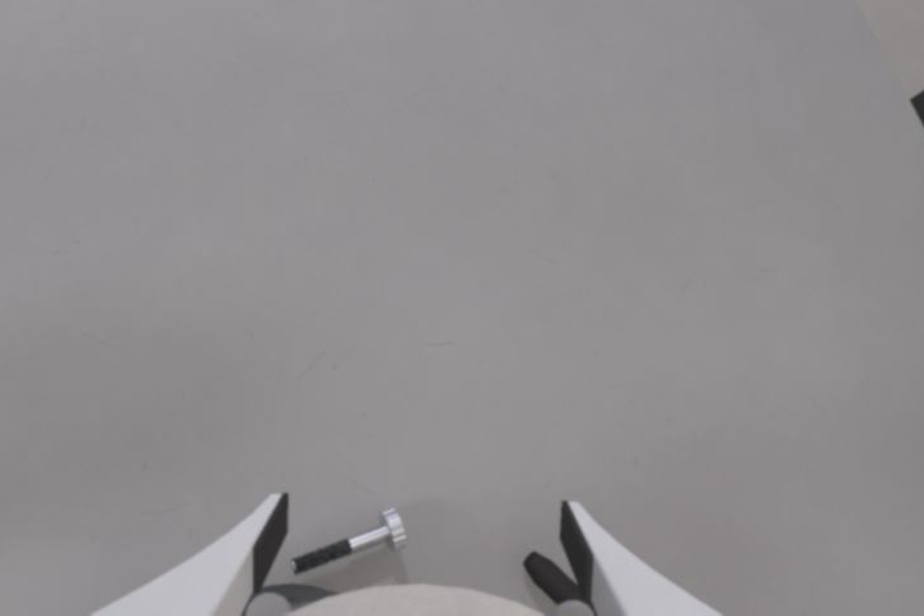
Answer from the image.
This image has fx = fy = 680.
Seen from the gripper's frame, the fingertips reach the bolt at (356, 543) by moving 24mm left, 42mm down and 74mm forward.
Before approaching the plug at (553, 580), the arm must first move 45mm right and 63mm down.
To face the surface at (173, 389) head-on, the hand should translate 89mm left and 8mm up.
With respect to the fingers, the surface at (638, 112) is located on the right.
In the pointing direction, the distance still to close between the jaws and the plug at (553, 580) is 86mm.
The surface at (173, 389) lies ahead of the gripper tips, along the gripper axis, by 89mm.
